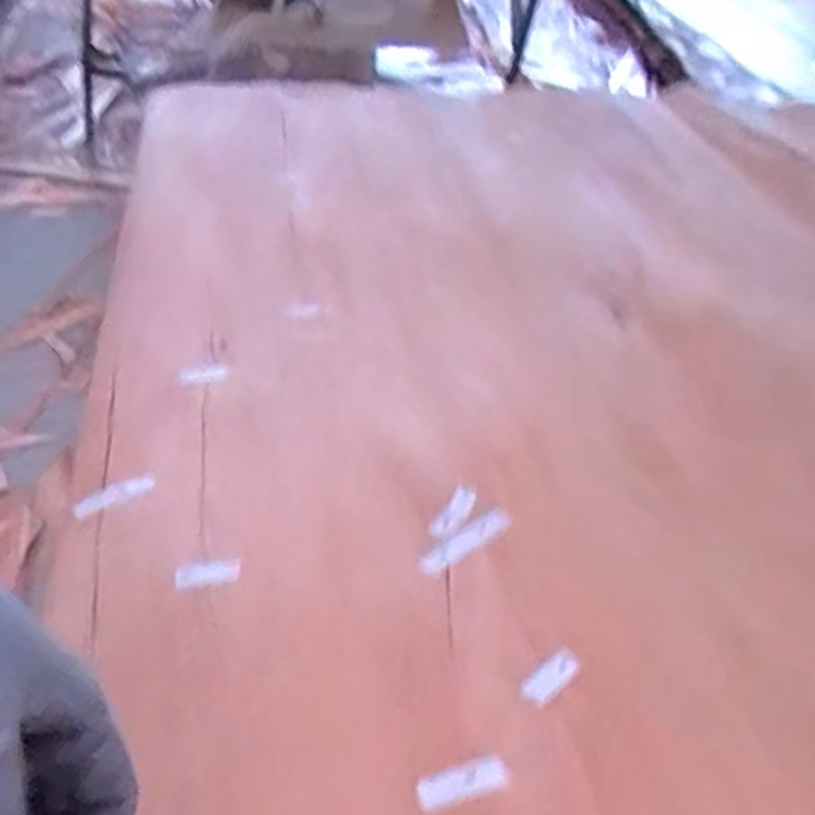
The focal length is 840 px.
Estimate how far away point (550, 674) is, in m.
0.445
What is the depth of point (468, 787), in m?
0.399
